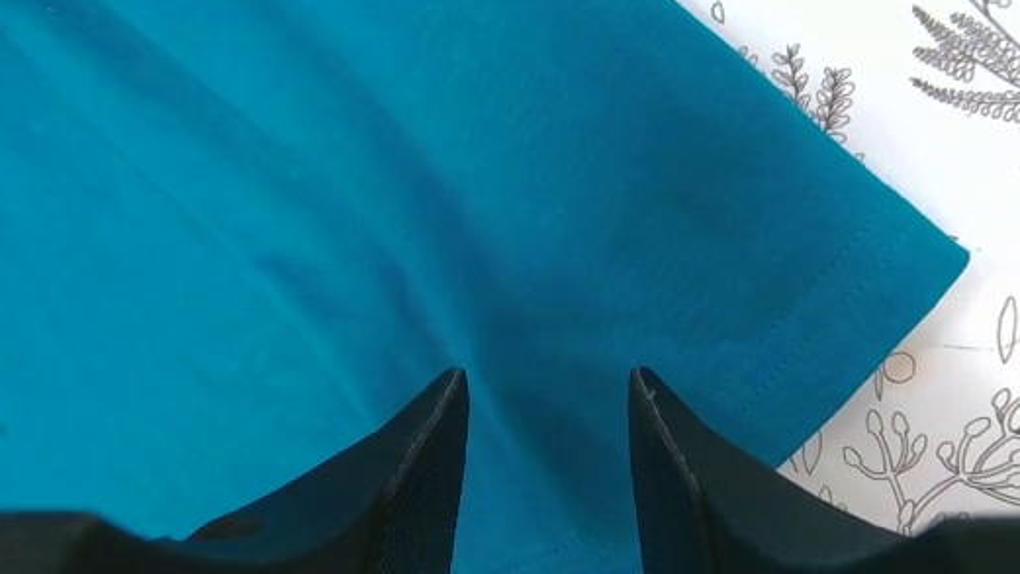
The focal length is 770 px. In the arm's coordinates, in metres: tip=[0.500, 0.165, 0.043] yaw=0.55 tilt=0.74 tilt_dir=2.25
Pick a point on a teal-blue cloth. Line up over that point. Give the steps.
Teal-blue cloth: pixel (310, 120)
Where the gripper would land: (559, 356)
Error right in the picture ~ -0.055 m
Error up in the picture ~ 0.052 m
Picture right, in the arm's axes = (cos(yaw), sin(yaw)) = (cos(0.55), sin(0.55)) = (0.853, 0.523)
Picture up, in the arm's axes = (-sin(yaw), cos(yaw)) = (-0.523, 0.853)
Move = error right * picture right + error up * picture up = -0.055 * (0.853, 0.523) + 0.052 * (-0.523, 0.853) = (-0.074, 0.016) m
New position = tip + move = (0.500, 0.165) + (-0.074, 0.016) = (0.426, 0.181) m
Length of the move = sqrt((-0.074)**2 + 0.016**2) = 0.076 m
Lined up already (within 0.02 m)? 0.076 >= 0.02, so no
